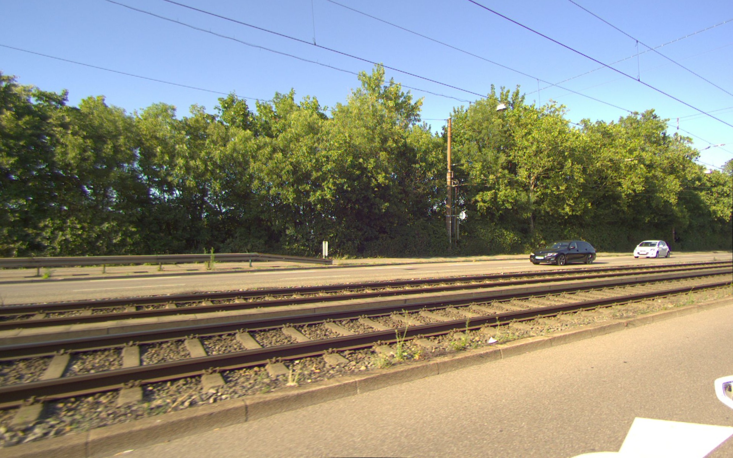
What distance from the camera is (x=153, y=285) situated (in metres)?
11.0

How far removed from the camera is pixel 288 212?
23.9 meters

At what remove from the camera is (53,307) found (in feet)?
21.9

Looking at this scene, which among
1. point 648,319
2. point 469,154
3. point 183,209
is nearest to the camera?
point 648,319

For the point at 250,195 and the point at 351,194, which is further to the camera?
the point at 351,194

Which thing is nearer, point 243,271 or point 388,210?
point 243,271

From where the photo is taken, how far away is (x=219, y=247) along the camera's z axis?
2139 cm

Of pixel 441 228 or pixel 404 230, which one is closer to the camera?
pixel 404 230

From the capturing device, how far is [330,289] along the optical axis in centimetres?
953

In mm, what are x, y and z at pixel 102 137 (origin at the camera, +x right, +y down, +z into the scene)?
(-14232, -4806, 20066)

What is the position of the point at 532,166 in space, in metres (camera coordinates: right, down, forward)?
(16.33, -6.32, 37.61)

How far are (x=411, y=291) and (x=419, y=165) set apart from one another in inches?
1002

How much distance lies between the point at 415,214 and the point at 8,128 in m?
26.5

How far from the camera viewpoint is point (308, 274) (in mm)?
14177

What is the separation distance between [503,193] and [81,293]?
1312 inches

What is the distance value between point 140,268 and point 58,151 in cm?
655

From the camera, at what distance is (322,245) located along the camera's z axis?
21.4 meters

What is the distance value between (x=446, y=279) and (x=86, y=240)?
17002 mm

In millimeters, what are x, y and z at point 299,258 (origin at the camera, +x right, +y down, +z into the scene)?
(-3737, 1417, 20272)

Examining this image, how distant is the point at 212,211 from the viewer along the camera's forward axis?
22592 mm

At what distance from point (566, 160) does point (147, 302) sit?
3912 cm

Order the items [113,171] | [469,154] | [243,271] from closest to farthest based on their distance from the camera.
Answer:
[243,271] < [113,171] < [469,154]

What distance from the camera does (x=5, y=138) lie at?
16565mm
